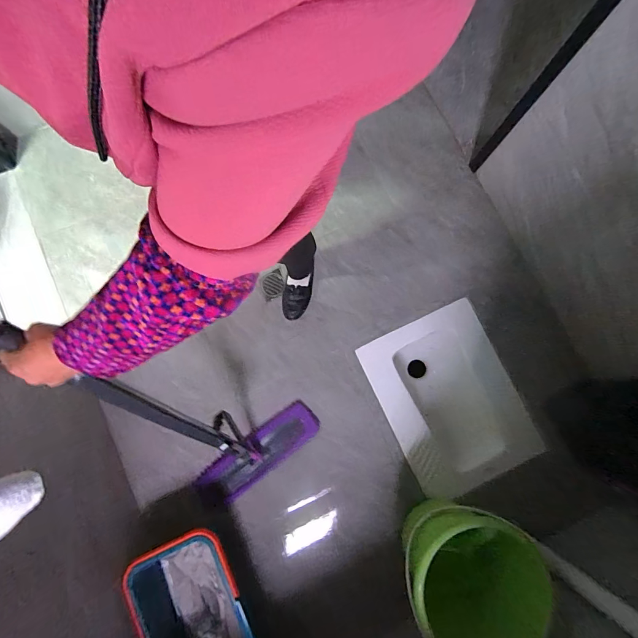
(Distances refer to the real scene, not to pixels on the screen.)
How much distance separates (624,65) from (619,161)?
0.203 m

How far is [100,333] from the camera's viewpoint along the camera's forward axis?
35.9 cm

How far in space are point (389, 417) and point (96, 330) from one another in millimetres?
1003

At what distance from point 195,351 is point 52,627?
71.7cm

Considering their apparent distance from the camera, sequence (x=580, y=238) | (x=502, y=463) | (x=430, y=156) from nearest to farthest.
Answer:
(x=580, y=238) < (x=502, y=463) < (x=430, y=156)

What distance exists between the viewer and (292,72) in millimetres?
101

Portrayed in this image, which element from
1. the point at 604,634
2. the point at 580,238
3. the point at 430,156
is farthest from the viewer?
the point at 430,156

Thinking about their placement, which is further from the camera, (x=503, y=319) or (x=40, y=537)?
(x=503, y=319)

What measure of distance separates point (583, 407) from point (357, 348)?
78.4 cm

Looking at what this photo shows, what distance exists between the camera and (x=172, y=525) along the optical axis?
42.12 inches

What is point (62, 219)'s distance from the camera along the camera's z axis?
50.70 inches

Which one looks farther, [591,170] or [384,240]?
[384,240]

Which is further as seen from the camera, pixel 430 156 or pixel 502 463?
pixel 430 156

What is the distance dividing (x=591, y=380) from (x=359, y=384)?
0.766 m

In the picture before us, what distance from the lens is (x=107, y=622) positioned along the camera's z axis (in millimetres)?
829

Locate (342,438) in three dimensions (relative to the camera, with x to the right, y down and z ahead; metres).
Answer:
(0.079, 0.400, 1.158)

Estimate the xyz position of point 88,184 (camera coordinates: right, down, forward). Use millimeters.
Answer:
(-869, -504, 1306)

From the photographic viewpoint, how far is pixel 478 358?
1231 mm

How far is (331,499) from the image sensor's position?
1.110 m

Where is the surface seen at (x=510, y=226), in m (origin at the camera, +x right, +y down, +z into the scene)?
(0.712, -0.343, 1.290)

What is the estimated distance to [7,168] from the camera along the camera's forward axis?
1291mm

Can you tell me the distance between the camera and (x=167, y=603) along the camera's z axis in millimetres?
1033

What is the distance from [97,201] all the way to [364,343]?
1128 mm
